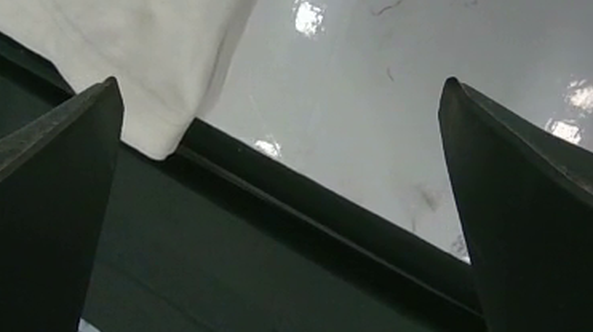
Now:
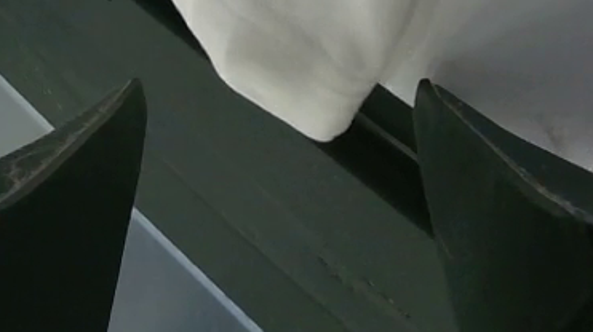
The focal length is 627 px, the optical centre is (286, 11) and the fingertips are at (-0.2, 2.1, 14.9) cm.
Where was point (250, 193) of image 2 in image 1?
[202, 279]
